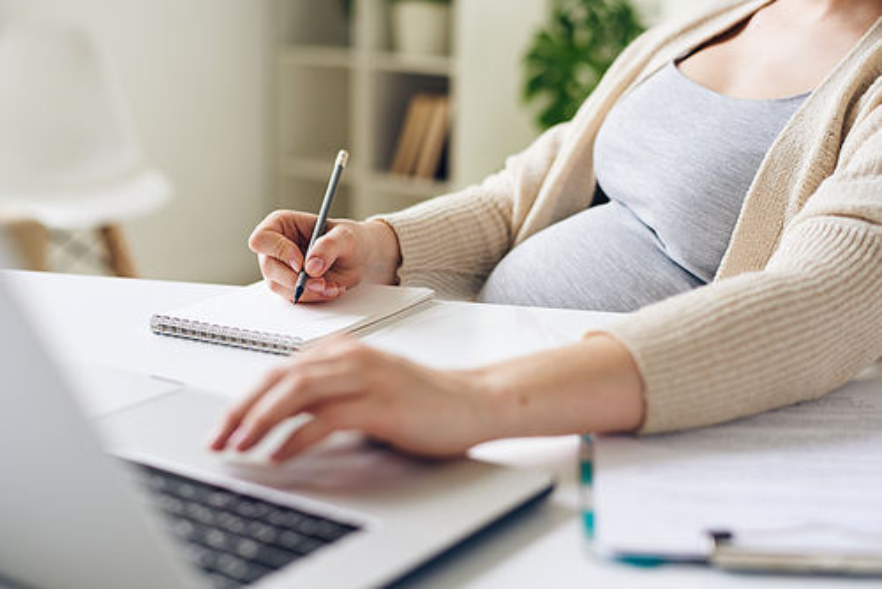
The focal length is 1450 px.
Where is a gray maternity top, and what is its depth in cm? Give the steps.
Position in the image: (651, 200)
Endpoints: (535, 305), (807, 94)
Size in the image = sqrt((807 - 535)^2 + (305 - 94)^2) = 344 px
Real size: about 27.5 cm
Distance = focal length * real size / size in the image = 1450 * 27.5 / 344 = 115.9 cm
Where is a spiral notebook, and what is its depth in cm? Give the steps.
Position in the image: (284, 318)
Endpoints: (150, 328), (429, 300)
Size in the image = sqrt((429 - 150)^2 + (328 - 300)^2) = 280 px
Real size: about 18.7 cm
Distance = focal length * real size / size in the image = 1450 * 18.7 / 280 = 96.8 cm
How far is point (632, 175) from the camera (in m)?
1.179
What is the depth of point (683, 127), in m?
1.158
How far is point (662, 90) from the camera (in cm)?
121.2
